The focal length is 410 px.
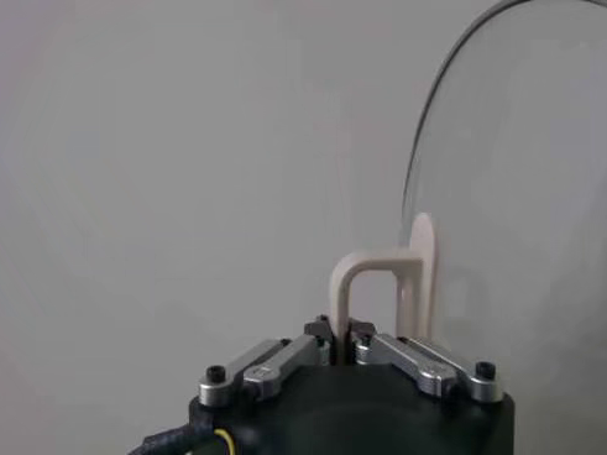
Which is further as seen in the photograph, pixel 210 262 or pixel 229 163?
pixel 210 262

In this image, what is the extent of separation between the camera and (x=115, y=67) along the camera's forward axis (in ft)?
1.949

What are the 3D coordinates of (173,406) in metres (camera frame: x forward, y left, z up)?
(0.752, 0.240, -0.330)

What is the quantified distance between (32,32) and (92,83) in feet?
0.362

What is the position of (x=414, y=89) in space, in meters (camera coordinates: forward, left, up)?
(0.521, -0.144, 0.178)

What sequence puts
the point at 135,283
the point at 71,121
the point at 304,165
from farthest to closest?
the point at 135,283, the point at 71,121, the point at 304,165

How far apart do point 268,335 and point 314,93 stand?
0.384m

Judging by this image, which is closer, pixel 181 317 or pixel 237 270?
pixel 237 270

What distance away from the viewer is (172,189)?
630 millimetres

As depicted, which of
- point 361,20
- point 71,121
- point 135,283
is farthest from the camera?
point 135,283

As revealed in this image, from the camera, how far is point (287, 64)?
545mm

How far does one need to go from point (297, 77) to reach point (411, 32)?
15.5 centimetres

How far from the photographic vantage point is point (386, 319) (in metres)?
0.615

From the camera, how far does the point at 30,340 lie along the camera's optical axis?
0.768 meters

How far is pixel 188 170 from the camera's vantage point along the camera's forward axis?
2.020 feet

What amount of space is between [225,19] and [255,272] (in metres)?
0.362

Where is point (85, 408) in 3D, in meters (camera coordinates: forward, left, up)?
(0.792, 0.423, -0.352)

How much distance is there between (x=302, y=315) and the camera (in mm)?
645

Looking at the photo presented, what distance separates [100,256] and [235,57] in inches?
15.59

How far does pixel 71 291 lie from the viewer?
2.360 feet

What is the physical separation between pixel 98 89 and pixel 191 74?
0.150 m

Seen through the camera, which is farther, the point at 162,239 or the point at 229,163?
the point at 162,239

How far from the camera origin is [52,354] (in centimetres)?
76.6
